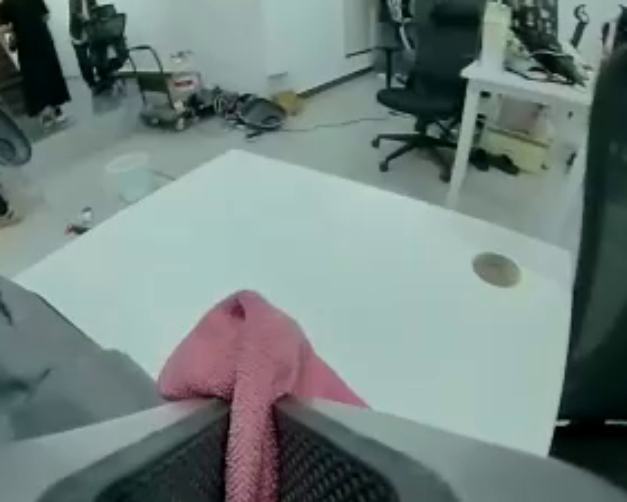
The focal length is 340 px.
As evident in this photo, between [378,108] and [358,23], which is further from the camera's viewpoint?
[358,23]

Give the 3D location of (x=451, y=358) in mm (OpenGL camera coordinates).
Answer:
(130, -99, -307)

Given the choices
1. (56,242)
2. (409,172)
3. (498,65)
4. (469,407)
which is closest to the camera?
(469,407)

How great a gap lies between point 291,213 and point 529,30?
1.389 meters

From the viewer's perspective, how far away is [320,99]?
3.531m

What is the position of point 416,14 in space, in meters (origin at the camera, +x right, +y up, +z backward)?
(1.486, 3.131, -3.964)

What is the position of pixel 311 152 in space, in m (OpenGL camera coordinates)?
(-0.006, 0.733, -2.474)

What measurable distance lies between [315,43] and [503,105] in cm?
219.8

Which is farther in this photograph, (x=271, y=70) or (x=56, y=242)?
(x=271, y=70)

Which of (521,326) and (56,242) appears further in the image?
(56,242)

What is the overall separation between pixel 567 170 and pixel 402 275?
264.2 centimetres

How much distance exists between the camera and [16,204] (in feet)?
6.693

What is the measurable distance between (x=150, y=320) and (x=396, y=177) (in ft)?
6.626

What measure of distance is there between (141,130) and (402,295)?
3478 mm

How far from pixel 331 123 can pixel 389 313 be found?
9.330ft

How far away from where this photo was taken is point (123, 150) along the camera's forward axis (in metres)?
2.683

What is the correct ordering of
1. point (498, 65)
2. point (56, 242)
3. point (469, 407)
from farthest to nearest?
point (56, 242)
point (498, 65)
point (469, 407)

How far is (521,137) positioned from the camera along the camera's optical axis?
2078mm

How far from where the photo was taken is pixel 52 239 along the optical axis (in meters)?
1.706

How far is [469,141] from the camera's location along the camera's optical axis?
1439 millimetres

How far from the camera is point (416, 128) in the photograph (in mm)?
2167

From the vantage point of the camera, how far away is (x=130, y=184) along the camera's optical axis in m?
1.921

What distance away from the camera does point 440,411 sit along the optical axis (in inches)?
10.54
